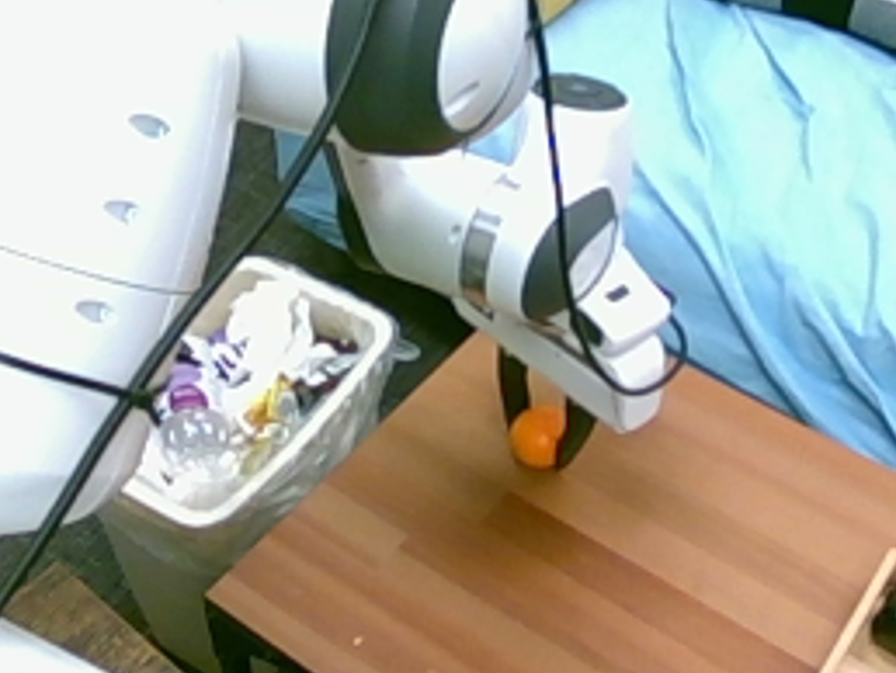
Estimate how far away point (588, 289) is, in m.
0.93
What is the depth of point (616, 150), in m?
0.94
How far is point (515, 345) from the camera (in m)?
1.11
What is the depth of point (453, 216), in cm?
90.4
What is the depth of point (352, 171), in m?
0.86
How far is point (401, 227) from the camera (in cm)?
91.7
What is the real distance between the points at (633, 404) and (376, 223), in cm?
24.8
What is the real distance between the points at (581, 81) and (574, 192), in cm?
9.5
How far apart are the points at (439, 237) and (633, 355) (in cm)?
19.2
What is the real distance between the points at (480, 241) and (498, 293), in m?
0.04
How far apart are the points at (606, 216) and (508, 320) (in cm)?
20.7
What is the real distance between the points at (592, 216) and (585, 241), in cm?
1.9
